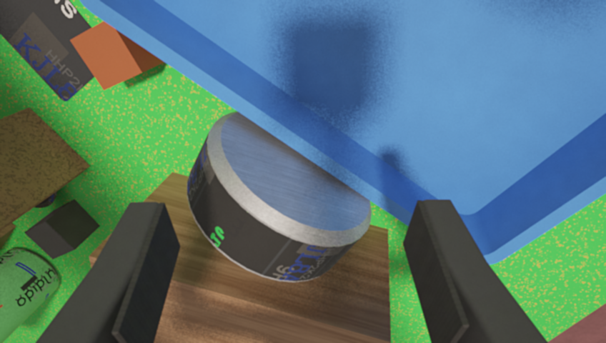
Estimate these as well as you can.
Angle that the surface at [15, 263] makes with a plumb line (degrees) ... 0
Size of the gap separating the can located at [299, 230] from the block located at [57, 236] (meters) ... 0.145
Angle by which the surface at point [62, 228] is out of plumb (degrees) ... 0
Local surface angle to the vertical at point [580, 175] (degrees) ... 0
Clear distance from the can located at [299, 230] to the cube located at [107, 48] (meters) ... 0.046
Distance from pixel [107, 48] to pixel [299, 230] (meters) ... 0.128
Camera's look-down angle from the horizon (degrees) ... 58
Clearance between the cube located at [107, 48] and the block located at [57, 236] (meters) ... 0.122
